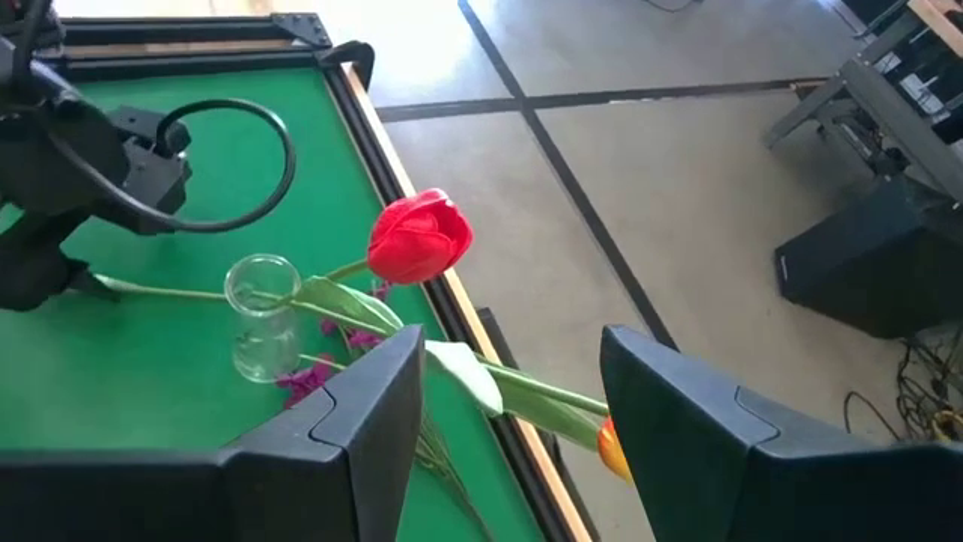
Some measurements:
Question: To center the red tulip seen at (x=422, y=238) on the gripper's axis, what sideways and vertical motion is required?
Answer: left 3.1 cm, up 0.3 cm

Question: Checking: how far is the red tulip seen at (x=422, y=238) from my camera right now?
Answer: 17.7 cm

